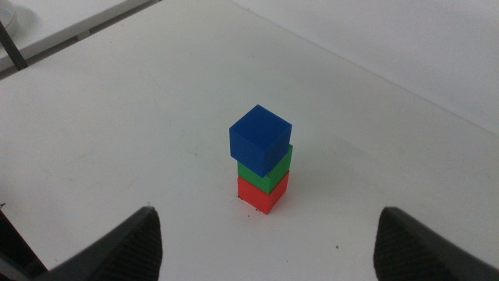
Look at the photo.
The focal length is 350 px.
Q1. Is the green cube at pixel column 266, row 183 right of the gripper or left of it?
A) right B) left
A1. A

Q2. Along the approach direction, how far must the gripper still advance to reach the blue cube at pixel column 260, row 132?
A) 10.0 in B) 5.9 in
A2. A

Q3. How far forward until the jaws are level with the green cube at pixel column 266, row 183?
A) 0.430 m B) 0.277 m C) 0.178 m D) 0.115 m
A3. B

